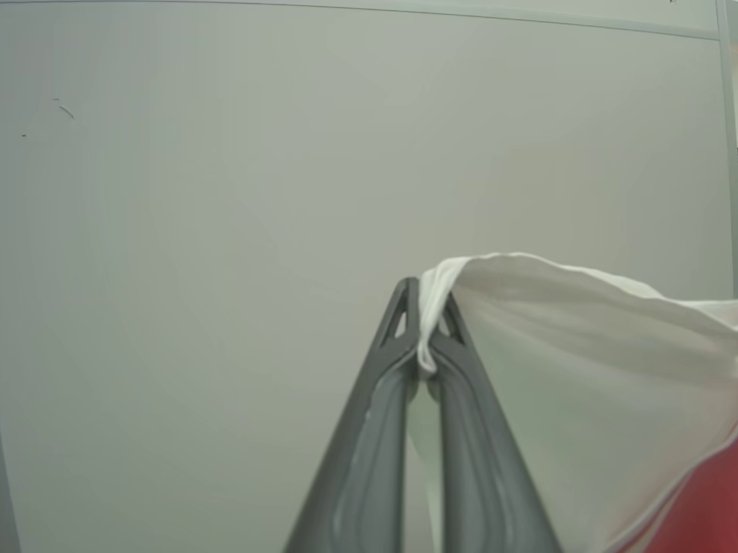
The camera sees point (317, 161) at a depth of 0.482 meters.
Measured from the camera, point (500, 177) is 0.507 meters away.
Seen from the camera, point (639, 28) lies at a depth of 0.511 meters.
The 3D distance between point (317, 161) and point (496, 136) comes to 0.249 meters.
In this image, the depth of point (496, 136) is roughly 0.503 meters.
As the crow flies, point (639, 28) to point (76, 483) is 1.020 meters.
